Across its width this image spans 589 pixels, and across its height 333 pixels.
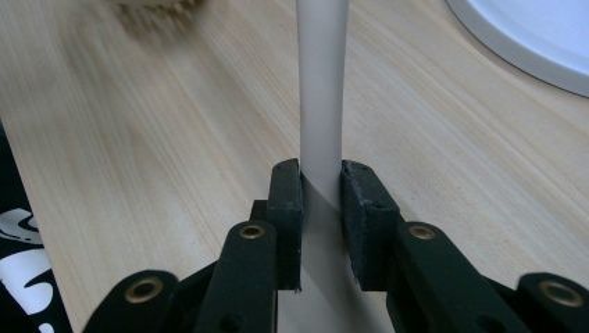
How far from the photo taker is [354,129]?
6.19 inches

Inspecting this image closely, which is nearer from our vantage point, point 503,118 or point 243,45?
point 503,118

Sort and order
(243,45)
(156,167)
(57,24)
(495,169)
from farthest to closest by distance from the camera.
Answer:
(57,24)
(243,45)
(156,167)
(495,169)

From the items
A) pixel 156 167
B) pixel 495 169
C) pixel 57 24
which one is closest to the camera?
pixel 495 169

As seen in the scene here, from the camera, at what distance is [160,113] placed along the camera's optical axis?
0.574ft

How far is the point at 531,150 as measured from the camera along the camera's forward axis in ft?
0.469

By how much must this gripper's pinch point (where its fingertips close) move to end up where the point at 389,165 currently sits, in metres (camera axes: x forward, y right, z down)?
(0.036, 0.038, -0.007)

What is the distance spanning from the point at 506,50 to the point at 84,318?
247 millimetres

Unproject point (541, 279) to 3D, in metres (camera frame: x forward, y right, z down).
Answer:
(0.058, 0.048, 0.022)

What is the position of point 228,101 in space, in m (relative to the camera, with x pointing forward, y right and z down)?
(0.172, -0.037, -0.037)

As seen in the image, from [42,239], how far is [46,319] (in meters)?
0.040

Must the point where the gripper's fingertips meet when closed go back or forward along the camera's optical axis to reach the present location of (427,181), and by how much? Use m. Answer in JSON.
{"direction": "forward", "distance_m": 0.031}

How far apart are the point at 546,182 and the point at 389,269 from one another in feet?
0.364

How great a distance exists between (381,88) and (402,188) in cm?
5.7

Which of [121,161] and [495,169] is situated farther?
[121,161]

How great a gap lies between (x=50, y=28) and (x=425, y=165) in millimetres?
261

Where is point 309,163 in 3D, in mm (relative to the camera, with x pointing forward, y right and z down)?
(97, 5, -1)

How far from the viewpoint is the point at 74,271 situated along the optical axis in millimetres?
149

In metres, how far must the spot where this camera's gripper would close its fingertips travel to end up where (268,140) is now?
0.057

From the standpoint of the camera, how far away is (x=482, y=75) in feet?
0.523

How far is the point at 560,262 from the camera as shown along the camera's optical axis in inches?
4.95

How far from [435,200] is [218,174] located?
0.107 meters

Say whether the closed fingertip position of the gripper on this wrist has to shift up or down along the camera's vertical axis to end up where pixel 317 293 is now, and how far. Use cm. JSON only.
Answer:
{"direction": "down", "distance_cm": 4.2}

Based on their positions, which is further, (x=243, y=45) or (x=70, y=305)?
(x=243, y=45)

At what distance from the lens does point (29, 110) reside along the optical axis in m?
0.187

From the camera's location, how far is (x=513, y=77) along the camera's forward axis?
15.7 cm

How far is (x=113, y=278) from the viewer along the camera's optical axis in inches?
5.74
